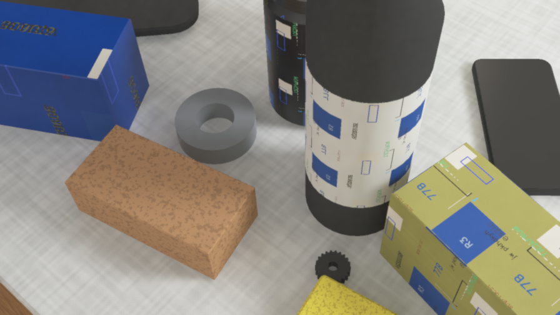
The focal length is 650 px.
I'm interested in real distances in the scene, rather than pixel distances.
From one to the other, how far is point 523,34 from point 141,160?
0.37 meters

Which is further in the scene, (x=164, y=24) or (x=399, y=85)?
(x=164, y=24)

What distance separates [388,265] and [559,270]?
12.6cm

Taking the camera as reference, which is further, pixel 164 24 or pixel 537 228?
pixel 164 24

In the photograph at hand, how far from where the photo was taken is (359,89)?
0.36 metres

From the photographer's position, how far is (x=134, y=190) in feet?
1.53

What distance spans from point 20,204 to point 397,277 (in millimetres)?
295

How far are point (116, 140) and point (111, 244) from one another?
3.08 inches

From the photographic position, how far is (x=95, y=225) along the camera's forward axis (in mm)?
498

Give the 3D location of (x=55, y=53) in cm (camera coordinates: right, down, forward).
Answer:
(-17.1, -7.9, 49.6)

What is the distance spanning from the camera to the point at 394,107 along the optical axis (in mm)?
370

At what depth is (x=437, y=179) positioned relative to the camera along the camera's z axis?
0.42m

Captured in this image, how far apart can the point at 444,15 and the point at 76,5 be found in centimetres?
40.9

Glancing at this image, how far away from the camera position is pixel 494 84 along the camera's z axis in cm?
56.0

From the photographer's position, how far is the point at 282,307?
1.489 ft

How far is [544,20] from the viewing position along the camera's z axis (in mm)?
616

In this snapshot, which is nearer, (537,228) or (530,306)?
(530,306)

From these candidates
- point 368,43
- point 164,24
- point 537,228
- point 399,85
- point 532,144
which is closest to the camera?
point 368,43

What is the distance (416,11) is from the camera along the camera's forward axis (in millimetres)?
328

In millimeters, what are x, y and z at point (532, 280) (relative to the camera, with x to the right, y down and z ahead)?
(145, 71, 373)

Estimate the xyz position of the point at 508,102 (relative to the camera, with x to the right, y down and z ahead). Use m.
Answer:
(0.192, -0.046, 0.547)

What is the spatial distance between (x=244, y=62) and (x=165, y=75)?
7.3cm

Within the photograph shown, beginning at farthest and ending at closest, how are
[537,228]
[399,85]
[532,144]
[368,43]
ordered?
[532,144]
[537,228]
[399,85]
[368,43]
